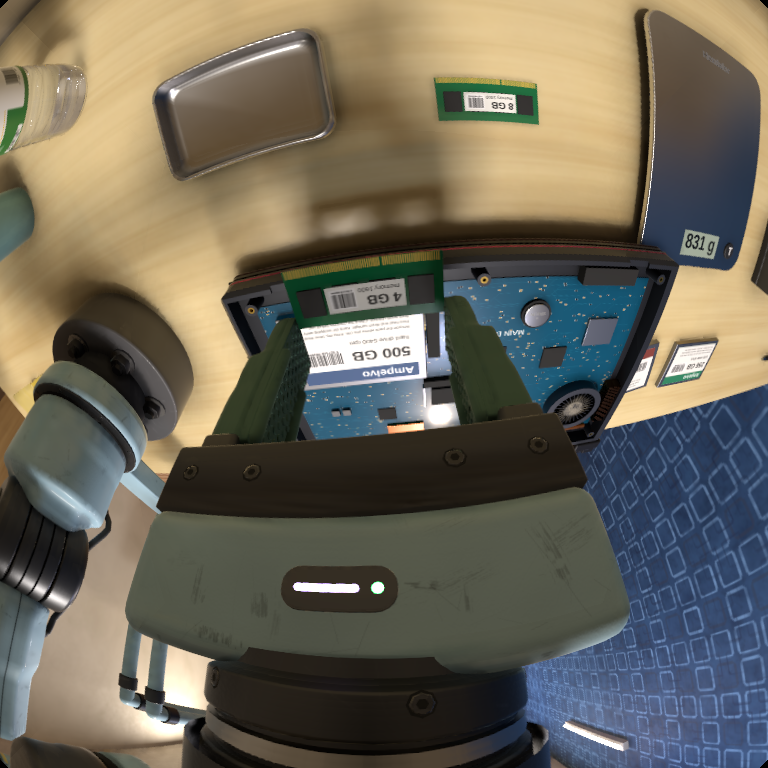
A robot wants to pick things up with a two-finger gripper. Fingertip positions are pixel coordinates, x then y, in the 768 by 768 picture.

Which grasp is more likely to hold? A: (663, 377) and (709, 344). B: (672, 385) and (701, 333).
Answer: B

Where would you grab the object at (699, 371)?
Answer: [[676, 385], [701, 332]]

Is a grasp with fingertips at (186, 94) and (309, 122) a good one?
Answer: No

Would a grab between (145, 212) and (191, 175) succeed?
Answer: No

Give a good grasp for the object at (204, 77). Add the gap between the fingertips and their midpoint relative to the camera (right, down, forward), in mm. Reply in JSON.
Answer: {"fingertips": [[232, 47], [259, 166]], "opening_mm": 90, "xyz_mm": [-86, -171, 133]}

